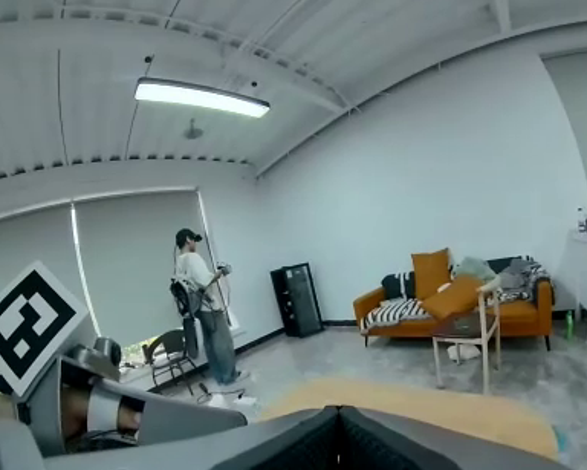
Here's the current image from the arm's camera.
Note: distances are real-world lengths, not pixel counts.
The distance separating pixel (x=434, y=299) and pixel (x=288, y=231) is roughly 2.53 meters.
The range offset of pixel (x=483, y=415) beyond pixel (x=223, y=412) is 0.23 meters.
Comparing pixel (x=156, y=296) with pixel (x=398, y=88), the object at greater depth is pixel (x=156, y=296).
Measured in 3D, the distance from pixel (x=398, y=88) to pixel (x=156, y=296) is 3.81 meters.
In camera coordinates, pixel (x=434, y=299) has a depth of 1.56 meters.
